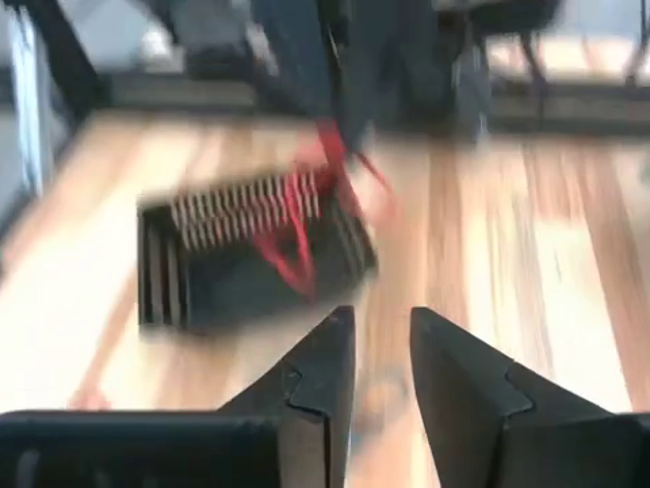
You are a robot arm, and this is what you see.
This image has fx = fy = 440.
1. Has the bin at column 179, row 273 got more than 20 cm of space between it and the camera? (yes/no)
yes
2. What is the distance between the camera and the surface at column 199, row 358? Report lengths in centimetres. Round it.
31 cm
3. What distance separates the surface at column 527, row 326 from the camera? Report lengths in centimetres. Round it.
31 cm
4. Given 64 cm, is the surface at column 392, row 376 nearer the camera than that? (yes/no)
yes
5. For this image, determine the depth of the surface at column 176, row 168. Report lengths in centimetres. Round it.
43 cm
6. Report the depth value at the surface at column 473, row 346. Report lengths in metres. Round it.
0.08 m
